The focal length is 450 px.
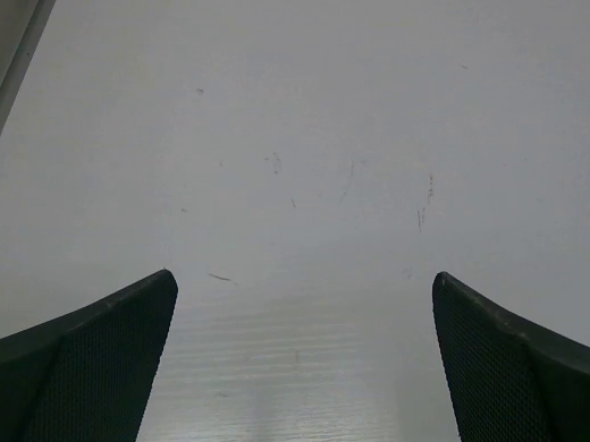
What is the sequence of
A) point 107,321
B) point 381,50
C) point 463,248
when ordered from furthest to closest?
point 381,50, point 463,248, point 107,321

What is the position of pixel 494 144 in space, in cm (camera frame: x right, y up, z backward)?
(13.7, 5.3, -29.9)

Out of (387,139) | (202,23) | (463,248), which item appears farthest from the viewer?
(202,23)

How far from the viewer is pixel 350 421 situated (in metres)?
0.214

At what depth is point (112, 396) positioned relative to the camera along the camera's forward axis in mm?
107

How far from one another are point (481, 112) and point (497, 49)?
7.6 centimetres

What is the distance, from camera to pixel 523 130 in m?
0.303

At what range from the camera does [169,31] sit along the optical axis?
407 mm

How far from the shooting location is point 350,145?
0.311 meters

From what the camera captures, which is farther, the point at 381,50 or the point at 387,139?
the point at 381,50

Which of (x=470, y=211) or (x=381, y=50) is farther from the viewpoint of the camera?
(x=381, y=50)

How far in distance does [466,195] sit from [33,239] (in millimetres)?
281

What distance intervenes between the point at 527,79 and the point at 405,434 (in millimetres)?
273

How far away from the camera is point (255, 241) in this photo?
10.87 inches

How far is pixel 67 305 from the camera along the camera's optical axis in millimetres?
267

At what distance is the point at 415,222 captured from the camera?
0.891 ft

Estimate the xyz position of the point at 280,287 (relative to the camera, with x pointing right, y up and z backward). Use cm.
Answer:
(-0.8, -3.8, -25.8)

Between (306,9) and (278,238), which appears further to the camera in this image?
(306,9)

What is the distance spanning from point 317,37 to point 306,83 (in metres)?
0.058

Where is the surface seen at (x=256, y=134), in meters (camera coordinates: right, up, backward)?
(-0.027, 0.063, -0.326)

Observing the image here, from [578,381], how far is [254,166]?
0.866 ft

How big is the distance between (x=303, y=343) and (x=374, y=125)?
0.166m

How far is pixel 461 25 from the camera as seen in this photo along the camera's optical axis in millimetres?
373
